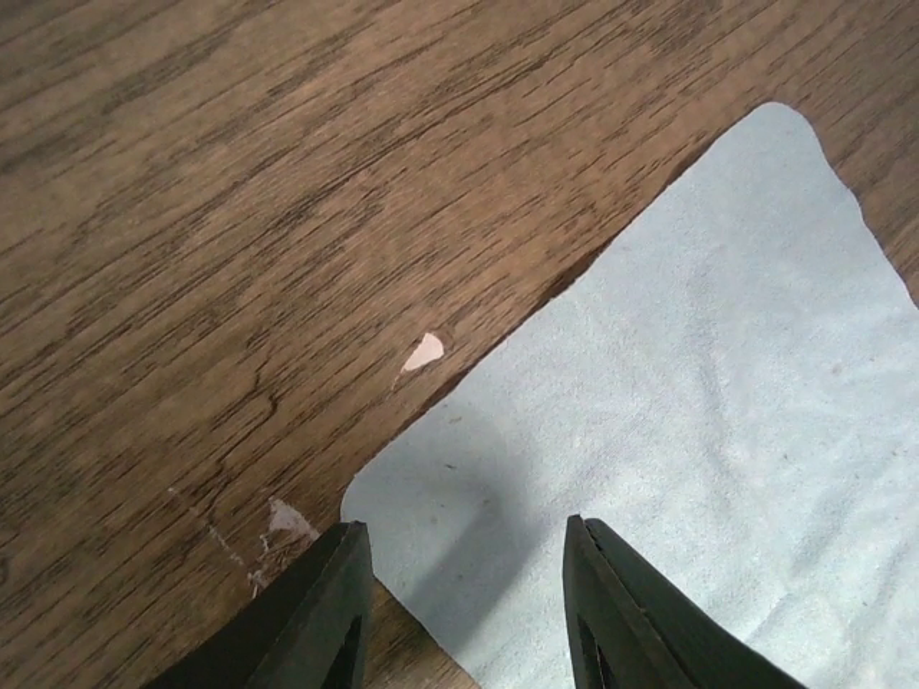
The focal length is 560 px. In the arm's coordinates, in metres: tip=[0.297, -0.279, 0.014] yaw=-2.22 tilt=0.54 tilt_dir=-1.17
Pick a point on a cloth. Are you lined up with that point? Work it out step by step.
Cloth: at (712, 398)
Going straight down, the gripper lands at: (455, 540)
Offset right in the picture: about 0.057 m
Offset up in the picture: about 0.024 m
Picture right, in the arm's axes = (cos(yaw), sin(yaw)) = (cos(-2.22), sin(-2.22)) = (-0.605, -0.797)
Picture up, in the arm's axes = (-sin(yaw), cos(yaw)) = (0.797, -0.605)
Move = offset right * picture right + offset up * picture up = 0.057 * (-0.605, -0.797) + 0.024 * (0.797, -0.605) = (-0.015, -0.060) m
Target = tip + move = (0.297, -0.279) + (-0.015, -0.060) = (0.282, -0.339) m
Distance to move = sqrt((-0.015)^2 + (-0.060)^2) = 0.062 m
Lined up (within 0.02 m)? 0.062 >= 0.02, so no
